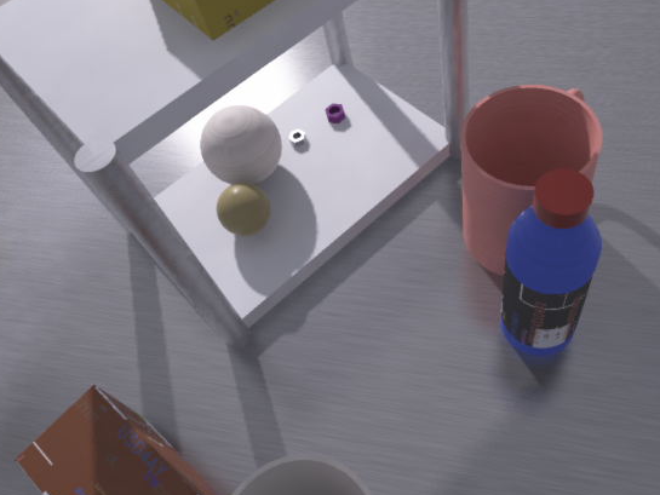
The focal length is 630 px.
Tell me how far into the scene pixel (101, 62) sits, measured from the camera.

In this image, the depth of pixel (101, 62) is roughly 13.9 inches.

How far does the ball at (240, 144) lie from the point of view of this shot?

The camera sees the ball at (240, 144) at a depth of 19.8 inches.

Check whether the distance from the camera to the bottle at (550, 264) is below 8 inches.

nope

